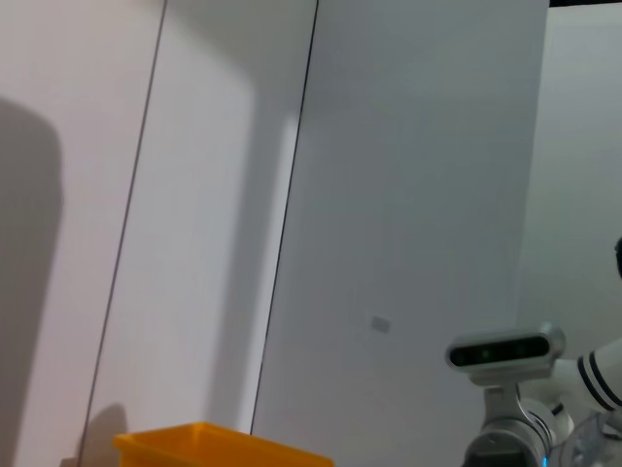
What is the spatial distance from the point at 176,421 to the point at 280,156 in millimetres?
459

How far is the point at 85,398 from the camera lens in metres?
0.643

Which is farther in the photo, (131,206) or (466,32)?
(466,32)

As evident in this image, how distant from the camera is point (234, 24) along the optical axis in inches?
33.67

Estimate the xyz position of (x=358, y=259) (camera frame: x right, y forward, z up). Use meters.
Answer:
(0.089, 0.982, -0.039)

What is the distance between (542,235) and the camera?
2239mm

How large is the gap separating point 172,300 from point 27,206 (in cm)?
25.6

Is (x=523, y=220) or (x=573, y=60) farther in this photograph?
(x=573, y=60)

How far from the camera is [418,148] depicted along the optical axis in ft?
3.206

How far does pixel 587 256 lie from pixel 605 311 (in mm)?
206

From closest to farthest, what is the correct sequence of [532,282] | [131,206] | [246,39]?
[131,206] → [246,39] → [532,282]

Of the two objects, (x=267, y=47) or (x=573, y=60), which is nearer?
(x=267, y=47)

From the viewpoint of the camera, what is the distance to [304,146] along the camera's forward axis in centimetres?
104.7

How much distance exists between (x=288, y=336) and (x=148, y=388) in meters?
0.311

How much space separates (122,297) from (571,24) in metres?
2.371

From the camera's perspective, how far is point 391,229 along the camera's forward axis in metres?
0.972

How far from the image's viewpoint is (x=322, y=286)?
99.6 centimetres

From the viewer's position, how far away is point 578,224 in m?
2.201

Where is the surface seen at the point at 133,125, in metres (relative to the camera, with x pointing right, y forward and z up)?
(-0.195, 0.679, 0.126)

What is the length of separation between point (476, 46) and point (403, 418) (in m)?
0.607

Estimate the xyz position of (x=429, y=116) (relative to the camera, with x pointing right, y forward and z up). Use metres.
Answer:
(0.205, 0.980, 0.197)

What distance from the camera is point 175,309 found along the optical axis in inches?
30.65

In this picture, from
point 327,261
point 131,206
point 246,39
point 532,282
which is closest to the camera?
point 131,206
